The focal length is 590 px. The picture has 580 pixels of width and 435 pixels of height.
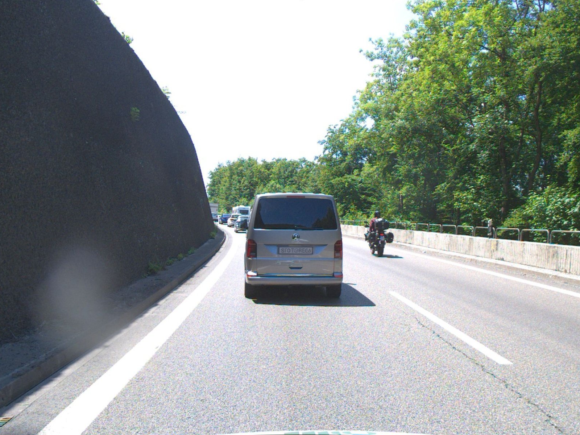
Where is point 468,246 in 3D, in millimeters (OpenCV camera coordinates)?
(7318, 1133, 23899)

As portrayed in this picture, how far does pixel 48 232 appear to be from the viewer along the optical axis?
27.0 ft

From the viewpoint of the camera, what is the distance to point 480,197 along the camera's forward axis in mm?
32534

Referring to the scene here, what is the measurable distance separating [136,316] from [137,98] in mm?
10479

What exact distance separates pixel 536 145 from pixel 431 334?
26.9 m

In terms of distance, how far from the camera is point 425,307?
10.3 meters

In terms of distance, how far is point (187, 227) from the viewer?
73.5 feet

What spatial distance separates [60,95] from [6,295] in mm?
4802

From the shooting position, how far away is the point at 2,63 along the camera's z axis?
26.7 feet

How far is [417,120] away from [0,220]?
37379 mm

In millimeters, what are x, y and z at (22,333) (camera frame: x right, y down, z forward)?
(-3048, 1261, 6724)

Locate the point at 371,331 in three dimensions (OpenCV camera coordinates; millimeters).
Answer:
(1101, 1478, 7947)

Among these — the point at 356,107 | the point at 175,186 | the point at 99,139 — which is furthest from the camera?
the point at 356,107

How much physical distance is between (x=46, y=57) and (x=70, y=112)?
96 centimetres

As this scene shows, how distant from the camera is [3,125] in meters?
7.65

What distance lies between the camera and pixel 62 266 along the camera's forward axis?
331 inches

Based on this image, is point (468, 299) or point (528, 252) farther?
point (528, 252)

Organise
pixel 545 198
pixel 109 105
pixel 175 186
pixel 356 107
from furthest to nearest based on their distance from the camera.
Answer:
pixel 356 107 > pixel 545 198 > pixel 175 186 > pixel 109 105

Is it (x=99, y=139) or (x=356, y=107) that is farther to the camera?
(x=356, y=107)

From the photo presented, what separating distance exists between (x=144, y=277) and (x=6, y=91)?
5734 millimetres

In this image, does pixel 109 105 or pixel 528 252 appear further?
pixel 528 252

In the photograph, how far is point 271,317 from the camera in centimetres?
917

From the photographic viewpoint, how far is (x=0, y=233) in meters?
6.82
